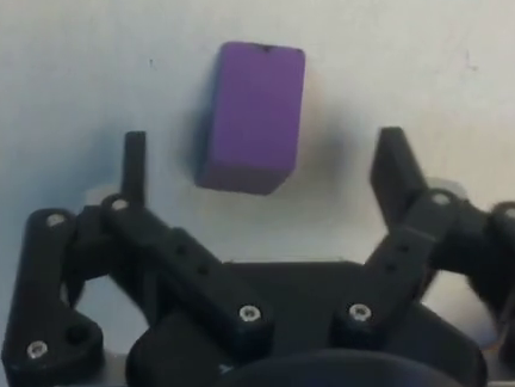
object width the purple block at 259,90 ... 2.9 centimeters
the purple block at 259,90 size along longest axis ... 5.4 centimeters
